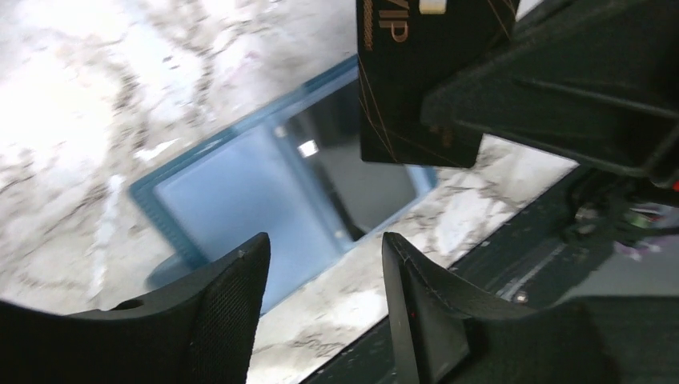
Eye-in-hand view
1. So which is further, the point at [585, 274] or the point at [291, 211]?
point at [585, 274]
2. camera distance: the point at [430, 112] less than the point at [420, 189]?
yes
3. camera to the point at [405, 354] distance pls
Give it in centimetres.
10.3
4. please estimate depth for the point at [87, 84]
Give it in centimetres.
14.9
5. So how far is the point at [405, 354] from the point at [291, 211] in centimetres?
11.1
6. Along the viewing direction, how far away is the point at [221, 31] in centimetres?
16.6
